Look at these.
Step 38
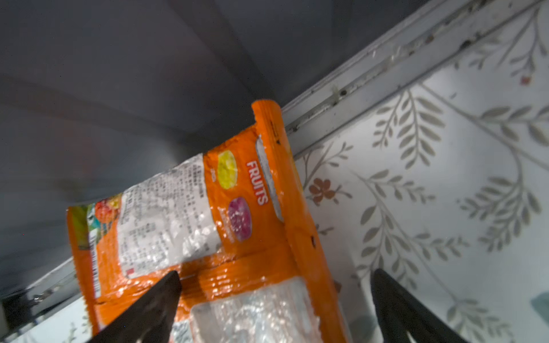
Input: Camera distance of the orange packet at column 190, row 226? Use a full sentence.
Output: Along the camera's viewing axis, the orange packet at column 190, row 226 is 3.6 inches out.
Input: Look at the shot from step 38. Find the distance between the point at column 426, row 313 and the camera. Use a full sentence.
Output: The range from the camera to the point at column 426, row 313 is 2.6 inches.
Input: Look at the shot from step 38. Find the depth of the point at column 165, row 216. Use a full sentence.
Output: In camera coordinates, the point at column 165, row 216 has a depth of 3.9 inches.
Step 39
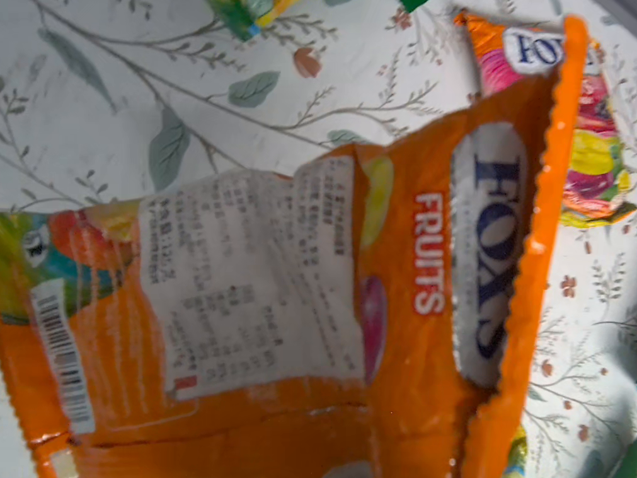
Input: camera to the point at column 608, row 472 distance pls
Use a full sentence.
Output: Looking through the camera, the point at column 608, row 472 is about 10.5 inches away.
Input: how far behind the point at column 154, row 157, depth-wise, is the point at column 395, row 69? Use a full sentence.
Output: The depth of the point at column 395, row 69 minus the depth of the point at column 154, row 157 comes out to 1.6 inches.
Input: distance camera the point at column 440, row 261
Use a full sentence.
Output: Along the camera's viewing axis, the point at column 440, row 261 is 2.4 inches out.
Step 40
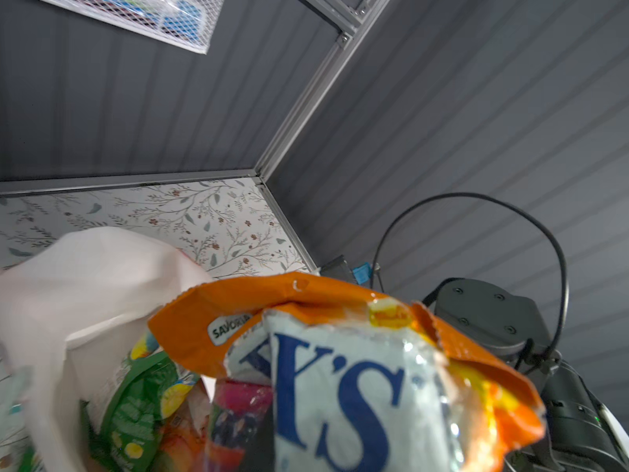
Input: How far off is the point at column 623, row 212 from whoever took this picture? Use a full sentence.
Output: The z-distance from the camera to the point at column 623, row 212 is 16.3 inches.
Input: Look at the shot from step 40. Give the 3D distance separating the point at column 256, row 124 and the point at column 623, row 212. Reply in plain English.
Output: Straight-line distance, the point at column 256, row 124 to the point at column 623, row 212: 29.6 inches.
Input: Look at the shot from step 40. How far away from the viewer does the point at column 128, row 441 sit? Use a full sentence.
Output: The distance between the lens and the point at column 128, row 441 is 11.5 inches.
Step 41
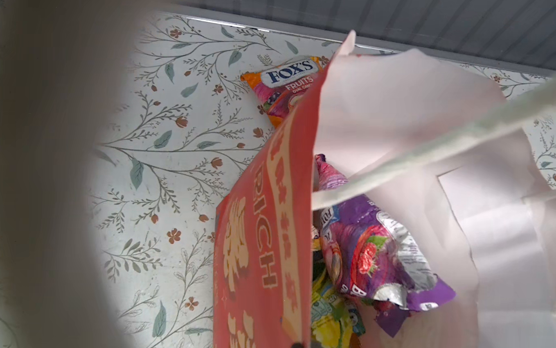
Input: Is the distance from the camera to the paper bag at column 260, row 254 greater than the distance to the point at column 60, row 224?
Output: no
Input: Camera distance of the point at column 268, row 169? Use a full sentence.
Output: The depth of the point at column 268, row 169 is 4.6 inches.
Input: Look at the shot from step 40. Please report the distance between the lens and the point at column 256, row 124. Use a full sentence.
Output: The point at column 256, row 124 is at a depth of 27.2 inches.
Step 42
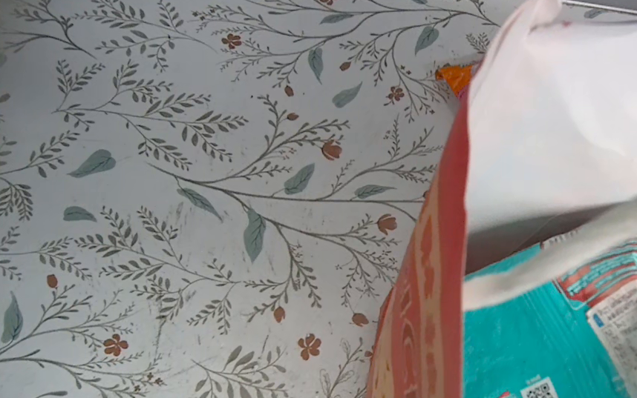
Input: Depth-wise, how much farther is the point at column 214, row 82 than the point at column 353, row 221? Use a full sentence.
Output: The depth of the point at column 214, row 82 minus the depth of the point at column 353, row 221 comes out to 2.7 inches.
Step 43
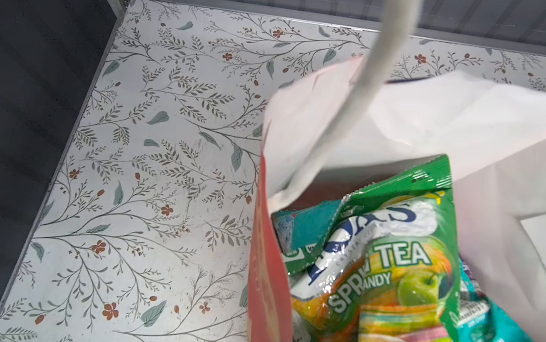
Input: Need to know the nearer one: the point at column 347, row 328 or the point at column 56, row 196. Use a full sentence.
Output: Between the point at column 347, row 328 and the point at column 56, row 196, the one more in the foreground is the point at column 347, row 328.
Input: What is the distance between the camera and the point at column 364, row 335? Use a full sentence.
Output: Looking through the camera, the point at column 364, row 335 is about 5.3 inches away.
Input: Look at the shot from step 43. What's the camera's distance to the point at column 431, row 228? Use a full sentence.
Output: The distance from the camera to the point at column 431, row 228 is 6.0 inches.
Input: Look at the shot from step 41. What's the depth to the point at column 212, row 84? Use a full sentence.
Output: The camera sees the point at column 212, row 84 at a depth of 17.2 inches.
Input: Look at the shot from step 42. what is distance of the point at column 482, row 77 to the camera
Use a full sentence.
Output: The point at column 482, row 77 sits 4.2 inches from the camera.
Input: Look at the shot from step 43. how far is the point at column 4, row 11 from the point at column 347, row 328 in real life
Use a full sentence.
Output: The straight-line distance between the point at column 347, row 328 and the point at column 4, row 11 is 19.5 inches.
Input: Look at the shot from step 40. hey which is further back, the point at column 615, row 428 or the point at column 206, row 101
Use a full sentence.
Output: When the point at column 615, row 428 and the point at column 206, row 101 are compared by camera distance, the farther is the point at column 206, row 101.
